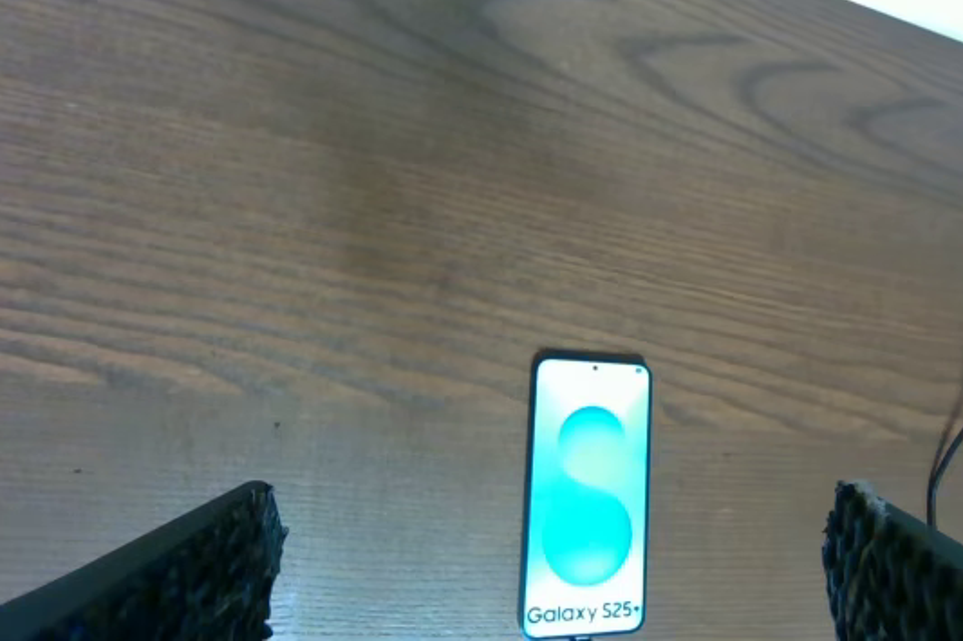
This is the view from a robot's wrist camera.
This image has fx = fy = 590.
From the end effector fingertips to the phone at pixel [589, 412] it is 25.4 centimetres.
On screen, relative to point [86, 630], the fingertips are higher.
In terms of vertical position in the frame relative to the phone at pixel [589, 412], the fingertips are further down.
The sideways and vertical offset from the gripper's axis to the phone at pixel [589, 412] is 1.5 centimetres right and 13.2 centimetres down.
